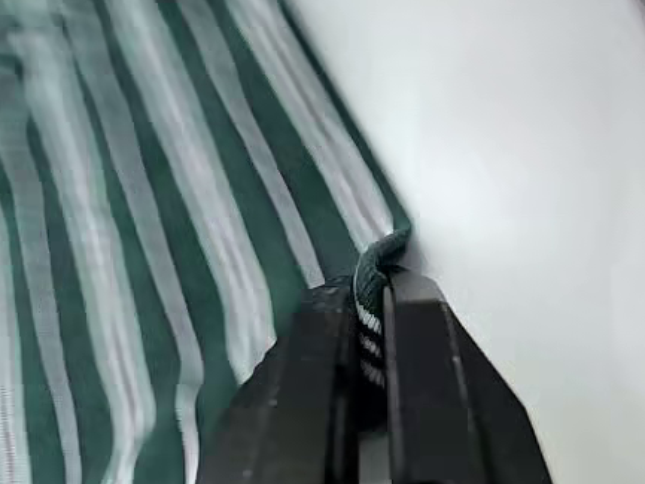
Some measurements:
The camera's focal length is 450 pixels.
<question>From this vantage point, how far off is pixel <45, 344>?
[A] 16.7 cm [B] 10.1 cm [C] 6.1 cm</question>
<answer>[A] 16.7 cm</answer>
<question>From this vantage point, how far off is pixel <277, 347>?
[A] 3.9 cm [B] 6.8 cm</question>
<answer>[B] 6.8 cm</answer>
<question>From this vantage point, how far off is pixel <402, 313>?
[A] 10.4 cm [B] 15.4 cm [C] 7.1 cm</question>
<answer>[C] 7.1 cm</answer>
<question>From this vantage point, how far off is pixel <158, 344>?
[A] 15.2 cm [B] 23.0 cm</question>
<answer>[A] 15.2 cm</answer>
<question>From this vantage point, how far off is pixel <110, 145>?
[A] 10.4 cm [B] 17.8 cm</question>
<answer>[B] 17.8 cm</answer>
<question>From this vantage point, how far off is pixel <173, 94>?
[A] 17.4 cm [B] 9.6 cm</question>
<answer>[A] 17.4 cm</answer>
